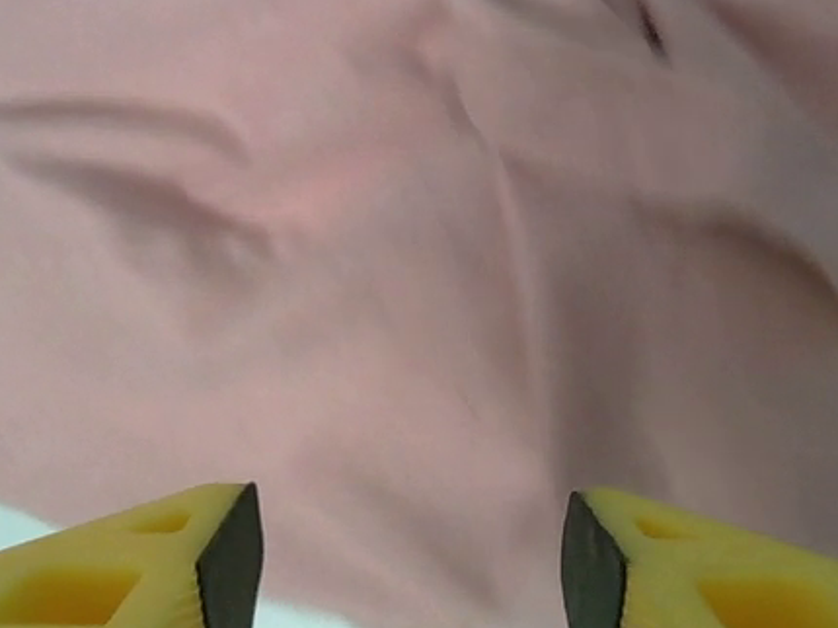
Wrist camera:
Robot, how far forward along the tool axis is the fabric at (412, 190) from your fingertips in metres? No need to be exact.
0.10 m

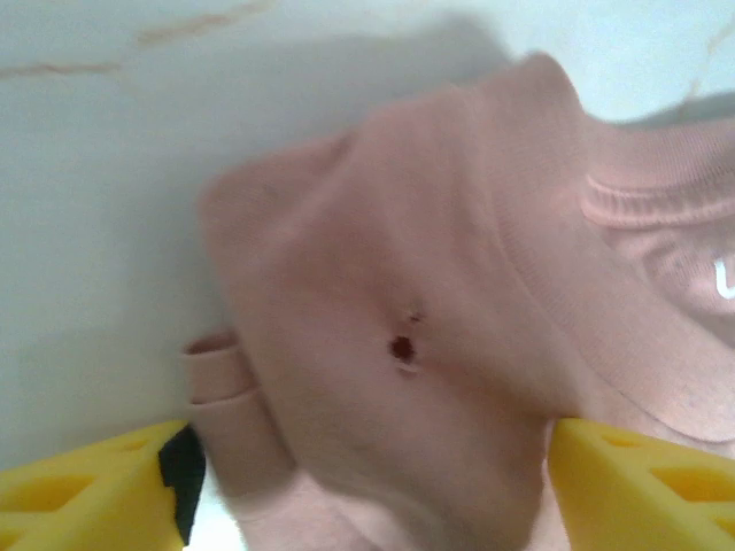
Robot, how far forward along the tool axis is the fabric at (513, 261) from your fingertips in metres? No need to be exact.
0.03 m

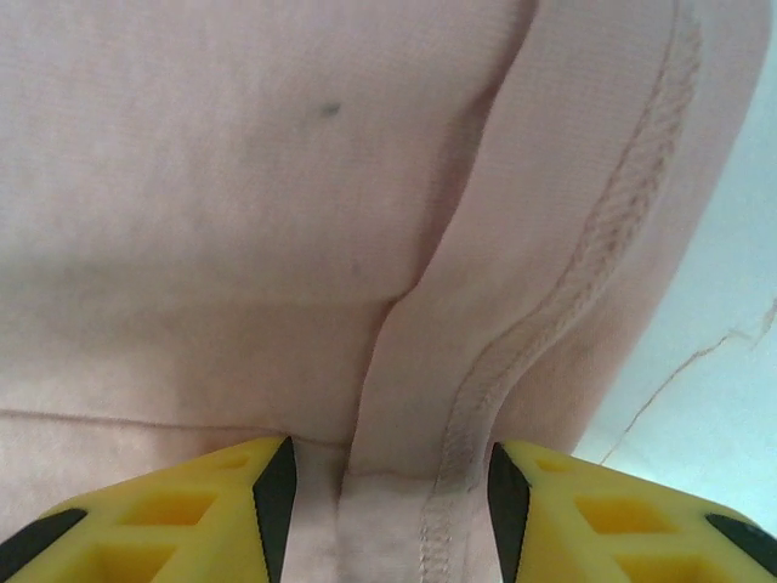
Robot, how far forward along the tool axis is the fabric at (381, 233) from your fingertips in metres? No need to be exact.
0.02 m

